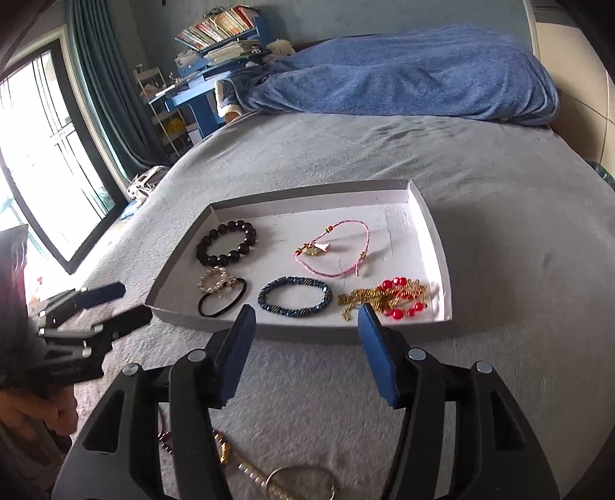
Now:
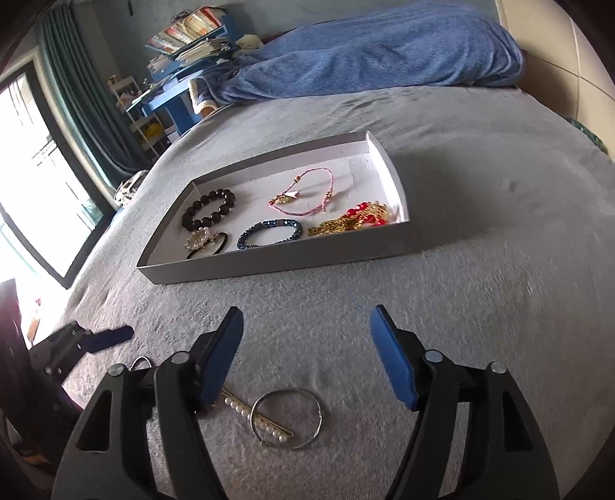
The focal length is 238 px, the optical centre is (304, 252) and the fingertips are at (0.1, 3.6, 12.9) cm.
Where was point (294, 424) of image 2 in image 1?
[307, 494]
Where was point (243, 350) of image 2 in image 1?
[260, 422]
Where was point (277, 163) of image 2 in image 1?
[306, 199]
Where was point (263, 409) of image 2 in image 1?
[278, 479]
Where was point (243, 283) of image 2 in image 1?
[262, 348]
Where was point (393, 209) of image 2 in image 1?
[431, 286]
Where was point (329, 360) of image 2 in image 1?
[347, 444]
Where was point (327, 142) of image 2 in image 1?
[363, 186]
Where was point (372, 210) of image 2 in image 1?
[410, 289]
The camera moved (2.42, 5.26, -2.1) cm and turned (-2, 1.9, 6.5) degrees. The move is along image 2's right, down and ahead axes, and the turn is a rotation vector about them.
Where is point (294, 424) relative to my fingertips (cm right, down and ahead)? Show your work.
In image 1: (307, 494)
Lens distortion: too large to triangulate
Estimated depth ≈ 12.6 cm
Right of the camera ≈ -0.7 cm
Down from the camera ≈ 11.3 cm
From the fingertips = (right, down, depth) - fingertips = (-0.7, 11.3, 12.6) - (0.1, 3.6, 12.9) = (-0.8, 7.7, -0.3) cm
Between the fingers? no
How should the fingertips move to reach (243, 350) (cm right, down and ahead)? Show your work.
In image 1: (260, 422)
Lens distortion: too large to triangulate
Estimated depth ≈ 17.4 cm
Right of the camera ≈ -4.9 cm
Down from the camera ≈ 7.8 cm
From the fingertips = (right, down, depth) - fingertips = (-4.9, 7.8, 17.4) - (0.1, 3.6, 12.9) = (-5.0, 4.2, 4.5) cm
Between the fingers? no
